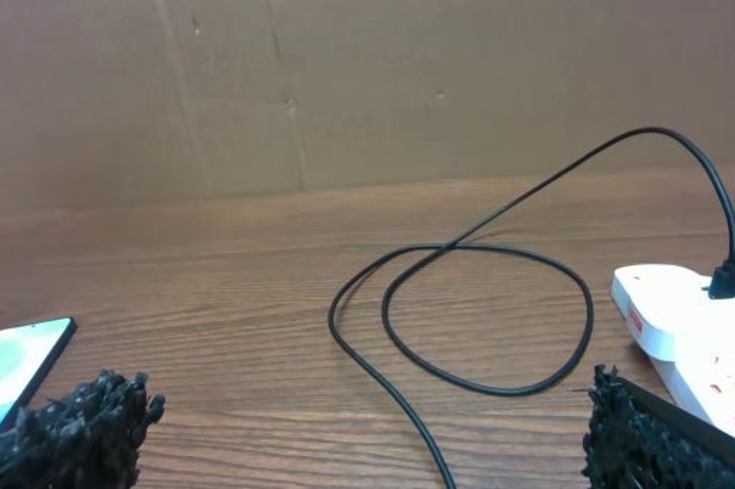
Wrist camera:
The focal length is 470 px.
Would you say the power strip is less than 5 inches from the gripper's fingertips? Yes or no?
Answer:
no
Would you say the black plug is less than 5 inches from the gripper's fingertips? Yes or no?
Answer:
no
